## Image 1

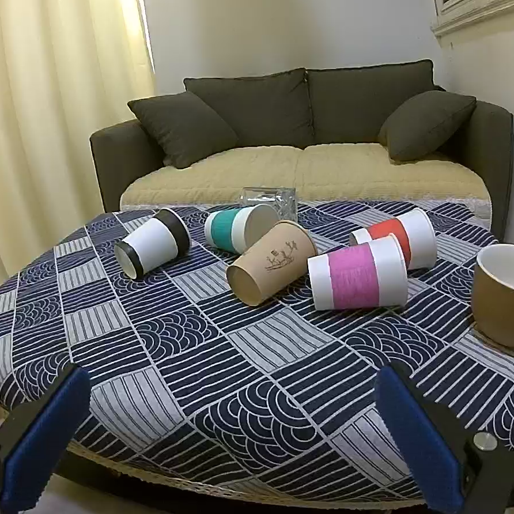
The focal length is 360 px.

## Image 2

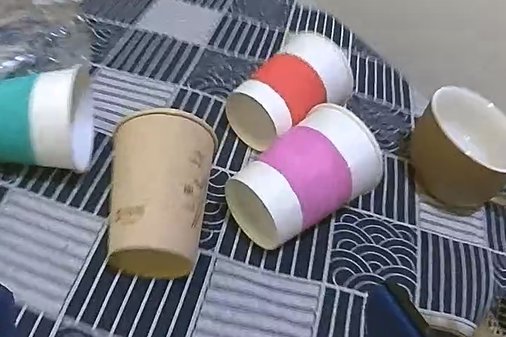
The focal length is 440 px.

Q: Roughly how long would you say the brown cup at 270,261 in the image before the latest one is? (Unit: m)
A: 0.105 m
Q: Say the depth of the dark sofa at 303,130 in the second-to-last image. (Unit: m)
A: 1.379 m
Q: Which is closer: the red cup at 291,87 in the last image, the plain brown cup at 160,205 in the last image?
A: the plain brown cup
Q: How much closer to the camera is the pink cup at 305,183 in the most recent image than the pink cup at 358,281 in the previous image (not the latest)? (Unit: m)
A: 0.050 m
